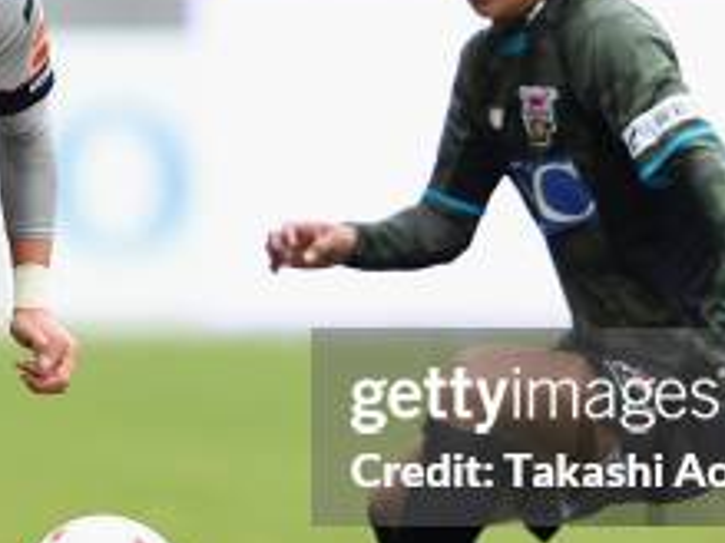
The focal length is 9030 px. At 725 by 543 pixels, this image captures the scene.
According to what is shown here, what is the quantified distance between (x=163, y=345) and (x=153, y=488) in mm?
15003

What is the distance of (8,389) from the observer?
4257 centimetres

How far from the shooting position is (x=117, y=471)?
112ft

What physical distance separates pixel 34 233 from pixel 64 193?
1232 inches

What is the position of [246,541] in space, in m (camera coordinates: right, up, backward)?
(-0.38, -0.88, -29.52)

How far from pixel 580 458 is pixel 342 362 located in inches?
35.4

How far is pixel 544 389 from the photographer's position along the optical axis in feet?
61.9

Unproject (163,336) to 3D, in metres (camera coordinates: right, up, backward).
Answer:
(-1.08, -0.35, -49.31)

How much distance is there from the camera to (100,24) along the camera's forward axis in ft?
205

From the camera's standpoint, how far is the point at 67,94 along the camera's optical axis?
5137 cm

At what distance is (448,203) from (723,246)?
1.61 m

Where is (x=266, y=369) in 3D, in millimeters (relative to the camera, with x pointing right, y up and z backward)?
(-478, -486, -44945)

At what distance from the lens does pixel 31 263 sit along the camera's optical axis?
61.7ft

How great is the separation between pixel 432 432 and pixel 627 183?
0.67 m

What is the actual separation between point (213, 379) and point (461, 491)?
2442cm

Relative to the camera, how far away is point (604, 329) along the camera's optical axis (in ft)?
62.4

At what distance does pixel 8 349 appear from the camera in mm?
47160

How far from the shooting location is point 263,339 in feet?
162
